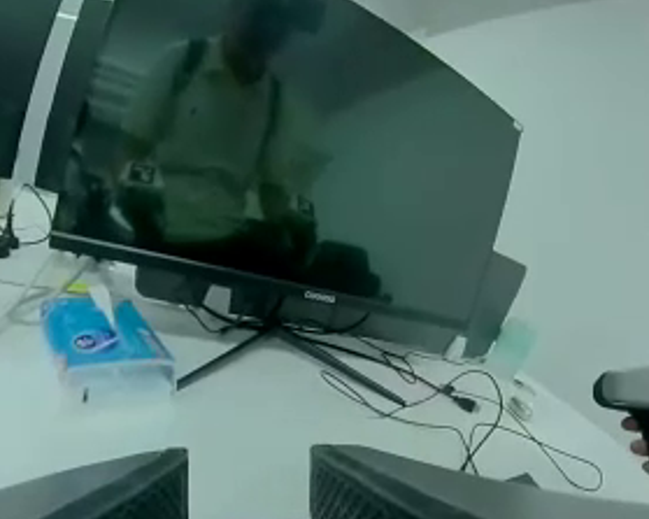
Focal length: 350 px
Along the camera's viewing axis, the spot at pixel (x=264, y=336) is 18.5 inches out.
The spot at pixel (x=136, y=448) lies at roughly 8.7 inches from the camera.
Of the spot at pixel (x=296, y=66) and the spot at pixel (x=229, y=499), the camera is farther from the spot at pixel (x=296, y=66).
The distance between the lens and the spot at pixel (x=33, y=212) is 22.8 inches.
